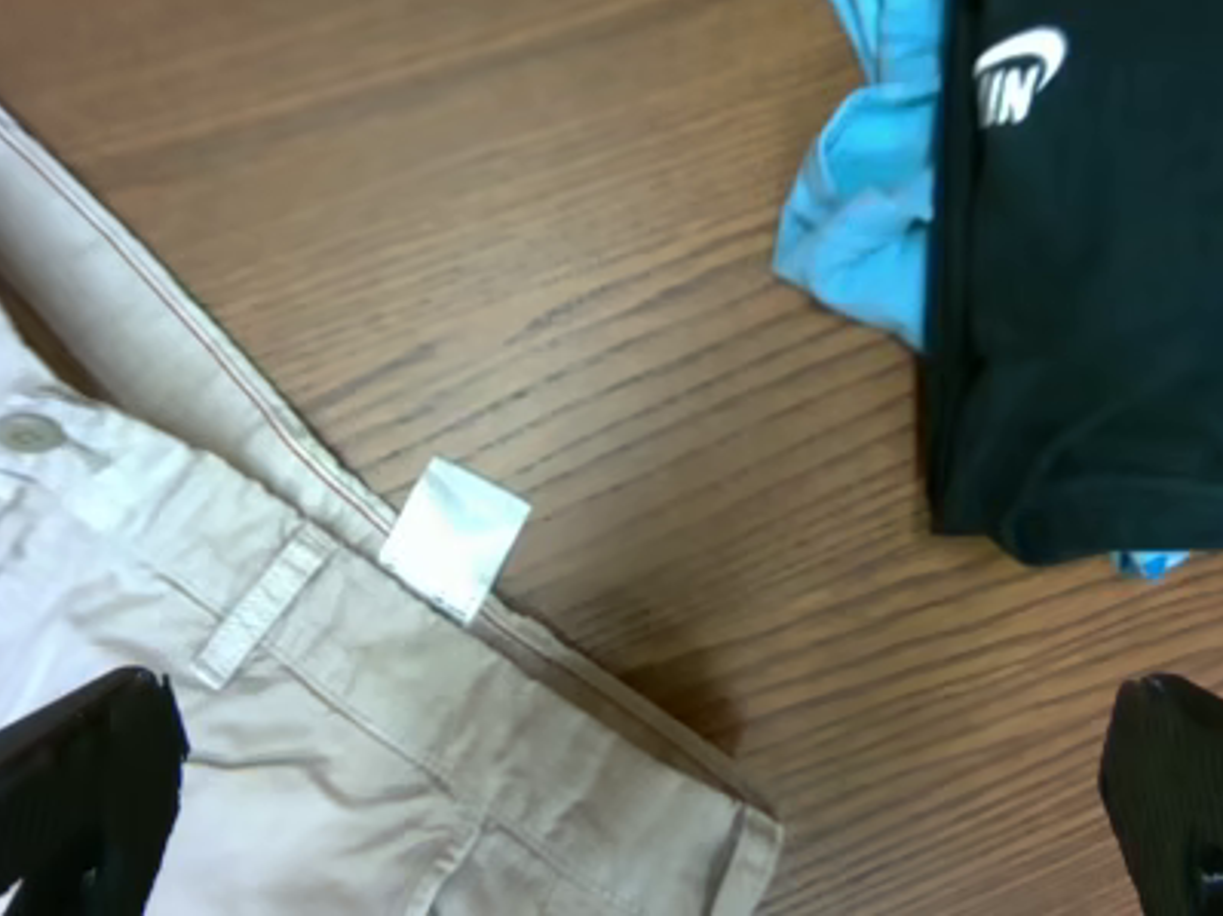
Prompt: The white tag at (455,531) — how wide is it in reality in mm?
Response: 36

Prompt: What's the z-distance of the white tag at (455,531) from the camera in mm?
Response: 321

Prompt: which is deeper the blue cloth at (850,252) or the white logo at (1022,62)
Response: blue cloth

